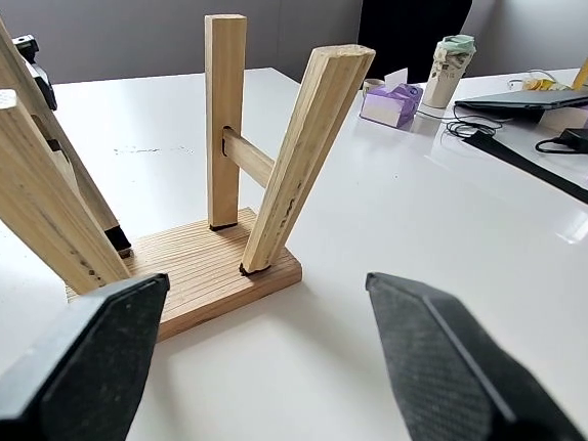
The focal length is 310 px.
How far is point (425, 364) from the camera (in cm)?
6.9
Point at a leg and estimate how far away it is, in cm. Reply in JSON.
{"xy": [224, 191], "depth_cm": 33.8}
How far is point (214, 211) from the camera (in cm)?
34.9
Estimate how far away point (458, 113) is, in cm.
76.8
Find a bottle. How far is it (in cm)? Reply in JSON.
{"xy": [584, 77], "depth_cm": 82.9}
